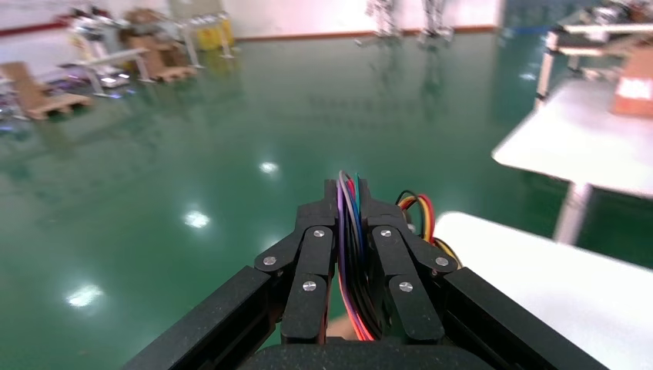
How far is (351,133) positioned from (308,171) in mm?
599

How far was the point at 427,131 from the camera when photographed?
2.741 m

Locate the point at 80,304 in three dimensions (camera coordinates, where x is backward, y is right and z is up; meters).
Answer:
(-1.565, -1.164, -0.547)

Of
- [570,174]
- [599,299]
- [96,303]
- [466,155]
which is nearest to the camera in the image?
[599,299]

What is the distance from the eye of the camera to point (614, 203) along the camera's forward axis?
1829mm

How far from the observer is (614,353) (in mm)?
585

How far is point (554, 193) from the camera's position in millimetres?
2017

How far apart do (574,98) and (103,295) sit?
2359 millimetres

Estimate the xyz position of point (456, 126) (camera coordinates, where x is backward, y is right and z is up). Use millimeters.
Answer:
(-2780, 1073, 518)

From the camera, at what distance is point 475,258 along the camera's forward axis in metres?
0.772

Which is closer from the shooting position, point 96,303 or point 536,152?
point 536,152

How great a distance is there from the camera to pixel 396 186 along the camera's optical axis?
7.150 feet

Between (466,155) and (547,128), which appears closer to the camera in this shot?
(547,128)

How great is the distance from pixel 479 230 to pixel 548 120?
0.760 metres

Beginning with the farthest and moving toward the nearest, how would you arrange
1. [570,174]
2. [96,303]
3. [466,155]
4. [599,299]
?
[466,155], [96,303], [570,174], [599,299]

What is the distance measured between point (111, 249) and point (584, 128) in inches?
91.61

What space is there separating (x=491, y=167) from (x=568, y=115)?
966mm

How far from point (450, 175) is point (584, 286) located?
1591mm

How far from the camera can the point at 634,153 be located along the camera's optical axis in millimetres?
1105

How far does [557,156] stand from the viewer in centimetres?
110.0

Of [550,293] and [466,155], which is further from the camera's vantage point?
[466,155]

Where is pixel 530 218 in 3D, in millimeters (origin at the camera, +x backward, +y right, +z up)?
(-1844, 1124, -163)

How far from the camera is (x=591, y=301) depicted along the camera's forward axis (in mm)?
666
